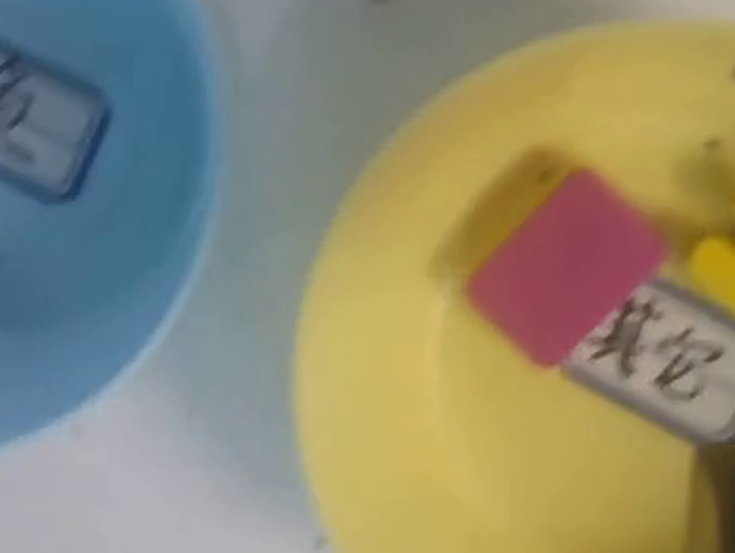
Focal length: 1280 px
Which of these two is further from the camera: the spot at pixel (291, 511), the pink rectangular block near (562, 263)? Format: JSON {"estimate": "spot at pixel (291, 511)"}
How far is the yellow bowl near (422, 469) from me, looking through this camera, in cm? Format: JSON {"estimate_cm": 23.6}
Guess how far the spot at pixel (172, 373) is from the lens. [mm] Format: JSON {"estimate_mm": 259}
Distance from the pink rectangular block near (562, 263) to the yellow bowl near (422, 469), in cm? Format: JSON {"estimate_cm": 4.7}
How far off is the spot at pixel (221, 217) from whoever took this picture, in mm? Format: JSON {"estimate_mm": 252}
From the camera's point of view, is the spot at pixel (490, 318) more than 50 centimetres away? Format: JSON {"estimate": false}
